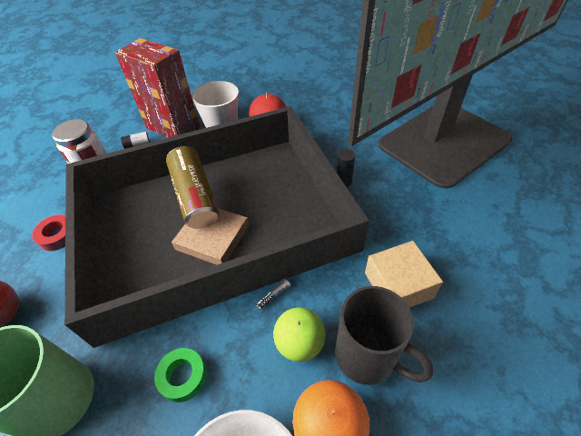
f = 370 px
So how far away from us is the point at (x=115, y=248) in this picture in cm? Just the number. 58.4
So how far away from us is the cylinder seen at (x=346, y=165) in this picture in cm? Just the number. 61.3
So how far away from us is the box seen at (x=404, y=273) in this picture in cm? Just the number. 48.6
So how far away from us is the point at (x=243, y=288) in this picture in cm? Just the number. 51.7
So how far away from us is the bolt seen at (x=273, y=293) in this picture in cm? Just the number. 51.3
